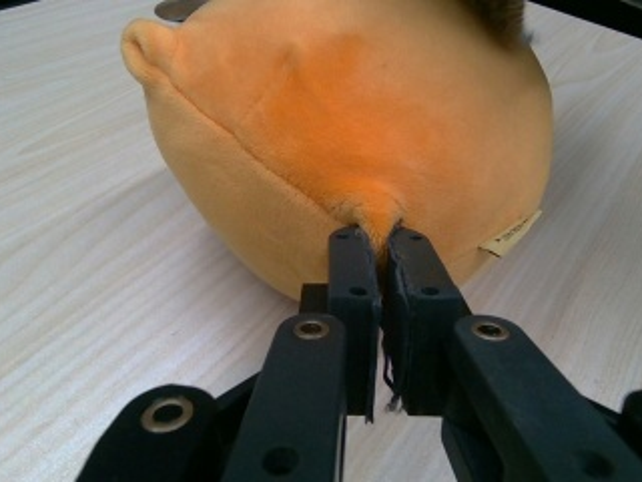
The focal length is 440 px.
Give me the depth of pixel (x=590, y=362). No need to be exact. Say it as you would aloud. sixteen centimetres
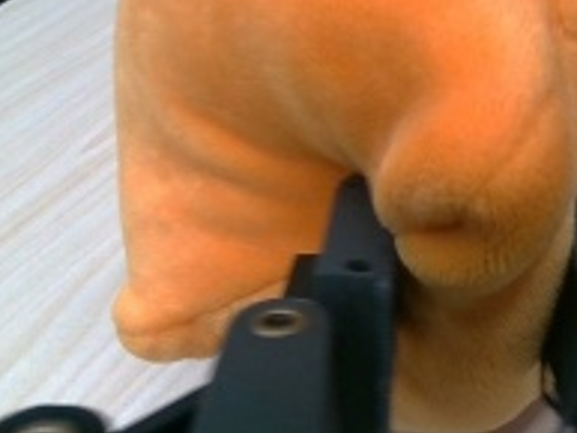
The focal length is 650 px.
Give me the depth of pixel (x=13, y=171). No need to be exact. Say it as you would aloud. twenty-seven centimetres
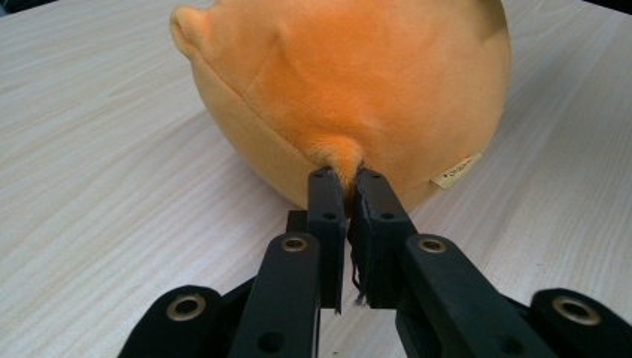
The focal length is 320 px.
Give me the depth of pixel (x=389, y=179). No need to be exact. Say it as you would aloud. eleven centimetres
